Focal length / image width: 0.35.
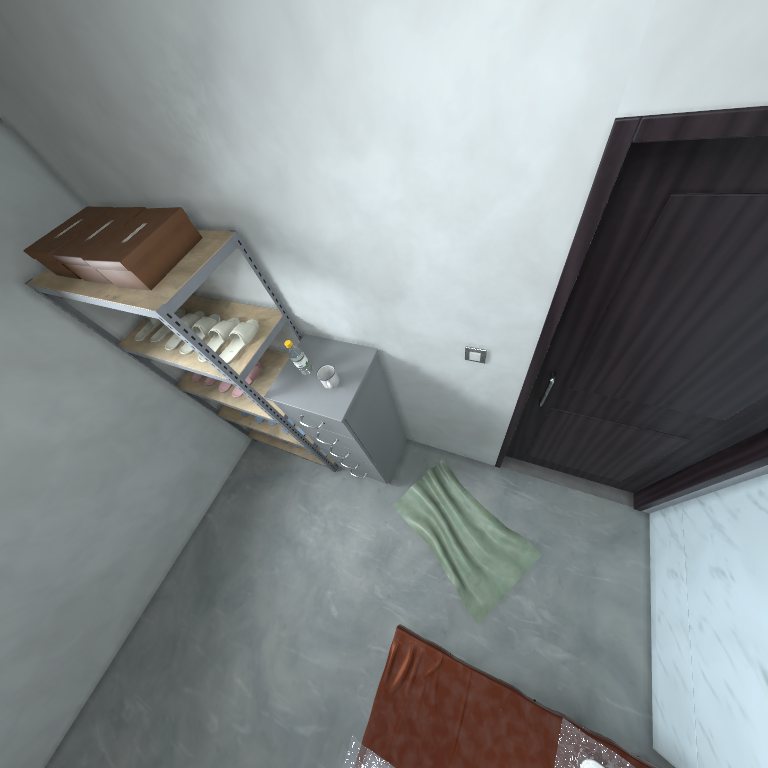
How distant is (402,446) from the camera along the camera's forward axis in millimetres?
2405

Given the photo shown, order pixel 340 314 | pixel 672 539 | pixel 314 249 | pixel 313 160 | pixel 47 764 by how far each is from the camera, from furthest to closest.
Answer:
pixel 47 764 > pixel 672 539 > pixel 340 314 > pixel 314 249 > pixel 313 160

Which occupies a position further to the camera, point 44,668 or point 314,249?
point 44,668

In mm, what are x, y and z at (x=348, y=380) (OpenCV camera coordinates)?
(-169, -17, 1432)

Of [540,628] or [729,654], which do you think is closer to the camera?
[729,654]

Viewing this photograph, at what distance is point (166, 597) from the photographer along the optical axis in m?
2.203

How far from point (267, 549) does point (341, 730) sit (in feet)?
3.598

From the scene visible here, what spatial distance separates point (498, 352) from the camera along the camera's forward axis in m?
1.198

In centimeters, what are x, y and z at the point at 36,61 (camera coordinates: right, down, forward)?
(-104.7, -97.2, 90.6)

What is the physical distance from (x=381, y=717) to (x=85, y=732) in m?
2.127

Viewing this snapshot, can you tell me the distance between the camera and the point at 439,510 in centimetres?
212.3

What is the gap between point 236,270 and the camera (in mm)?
1417

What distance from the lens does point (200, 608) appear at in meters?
2.120

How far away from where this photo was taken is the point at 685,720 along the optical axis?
1282 mm

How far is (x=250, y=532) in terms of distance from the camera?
2.337m

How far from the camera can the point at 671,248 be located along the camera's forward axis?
2.502ft

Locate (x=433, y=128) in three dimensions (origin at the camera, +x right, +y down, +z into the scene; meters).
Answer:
(0.110, -0.569, 0.670)

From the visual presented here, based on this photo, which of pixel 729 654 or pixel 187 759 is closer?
pixel 729 654

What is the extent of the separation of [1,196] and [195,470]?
5.918 feet

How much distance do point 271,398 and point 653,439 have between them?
1.832 m

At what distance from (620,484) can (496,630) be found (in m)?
1.188

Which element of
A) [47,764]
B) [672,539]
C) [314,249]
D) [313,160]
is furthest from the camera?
[47,764]

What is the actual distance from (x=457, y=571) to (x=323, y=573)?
0.912m
